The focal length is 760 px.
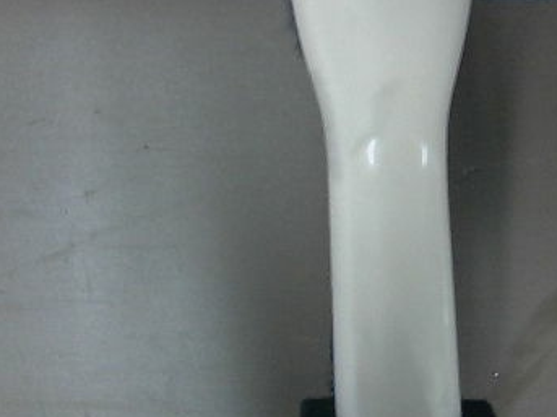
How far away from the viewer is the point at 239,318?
0.322 meters

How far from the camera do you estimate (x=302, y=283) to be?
0.318 metres

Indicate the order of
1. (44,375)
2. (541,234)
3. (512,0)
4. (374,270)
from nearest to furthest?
(374,270), (512,0), (541,234), (44,375)

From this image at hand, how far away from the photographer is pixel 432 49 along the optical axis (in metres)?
0.144

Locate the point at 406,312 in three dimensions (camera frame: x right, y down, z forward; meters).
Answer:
(0.024, 0.020, 0.143)

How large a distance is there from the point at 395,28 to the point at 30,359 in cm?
24.5

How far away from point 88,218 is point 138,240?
0.022m

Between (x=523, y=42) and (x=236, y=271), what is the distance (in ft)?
0.484

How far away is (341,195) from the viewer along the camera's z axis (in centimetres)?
14.9

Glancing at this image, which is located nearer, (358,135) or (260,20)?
(358,135)

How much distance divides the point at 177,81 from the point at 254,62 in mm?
31

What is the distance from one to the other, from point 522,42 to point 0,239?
222 millimetres

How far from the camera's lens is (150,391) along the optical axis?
0.332 meters

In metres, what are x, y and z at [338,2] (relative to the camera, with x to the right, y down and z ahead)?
(0.011, -0.040, 0.144)

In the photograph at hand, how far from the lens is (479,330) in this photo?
320 mm

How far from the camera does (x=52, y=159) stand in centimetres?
30.7

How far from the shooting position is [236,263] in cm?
31.6

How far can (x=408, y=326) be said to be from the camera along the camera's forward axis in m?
0.143

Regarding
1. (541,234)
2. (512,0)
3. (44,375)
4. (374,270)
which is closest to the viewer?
(374,270)

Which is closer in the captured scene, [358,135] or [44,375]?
[358,135]

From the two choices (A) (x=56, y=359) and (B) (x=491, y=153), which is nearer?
(B) (x=491, y=153)

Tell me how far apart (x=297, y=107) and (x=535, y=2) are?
10.1cm

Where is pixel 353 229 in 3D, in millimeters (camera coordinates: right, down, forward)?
(14, 4, 146)
